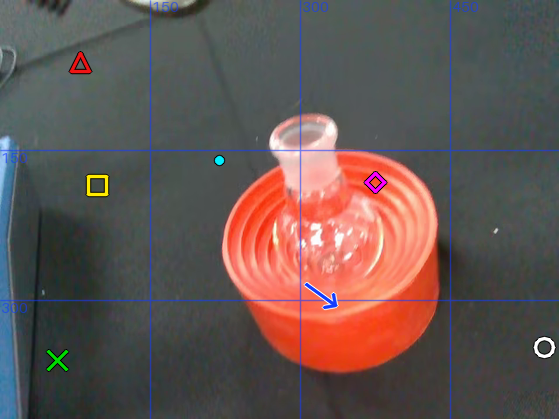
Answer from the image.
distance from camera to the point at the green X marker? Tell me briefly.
28.3 centimeters, roughly.
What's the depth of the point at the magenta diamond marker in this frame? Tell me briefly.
25.3 centimeters or so.
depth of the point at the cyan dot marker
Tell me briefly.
I'd say 36.0 centimeters.
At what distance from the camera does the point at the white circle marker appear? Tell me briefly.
About 22.9 centimeters from the camera.
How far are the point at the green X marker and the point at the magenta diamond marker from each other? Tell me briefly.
Around 18.9 centimeters.
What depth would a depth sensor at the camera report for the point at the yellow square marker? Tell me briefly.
About 37.2 centimeters.
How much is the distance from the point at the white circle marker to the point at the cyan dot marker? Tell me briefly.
Somewhere around 22.2 centimeters.
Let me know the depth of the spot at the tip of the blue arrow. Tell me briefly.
Its depth is about 21.5 centimeters.
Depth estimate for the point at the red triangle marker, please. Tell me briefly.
Approximately 49.6 centimeters.
